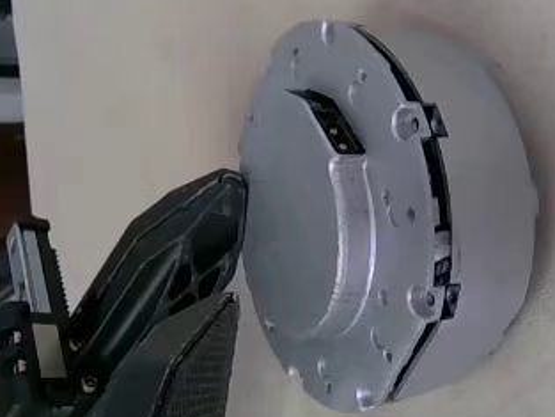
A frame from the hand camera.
How far is the motor housing at (481, 215) to the spot at (474, 306)? Reply in plain English. Answer: The direct distance between the motor housing at (481, 215) and the spot at (474, 306) works out to 1.9 centimetres.
Not the pixel distance, the real one: how far is the spot at (408, 350) from the spot at (320, 114)? Reply in plain English. Answer: The spot at (320, 114) lies at a distance from the spot at (408, 350) of about 5.4 centimetres.
Tell me how far into the scene the motor housing at (481, 215) sits, measured from the camera. Reply in plain English. Answer: In this image, the depth of the motor housing at (481, 215) is roughly 13.1 centimetres.
What's the distance from my viewpoint to the spot at (2, 345)? Reply in plain English. Answer: In this image, the depth of the spot at (2, 345) is roughly 19.2 centimetres.
depth of the spot at (359, 187)
Reply in plain English. Answer: The spot at (359, 187) lies at roughly 14.2 centimetres from the camera.
How far into the scene is the spot at (320, 114), counting from the camera? Reply in plain English. Answer: The estimated depth of the spot at (320, 114) from the camera is 15.1 centimetres.
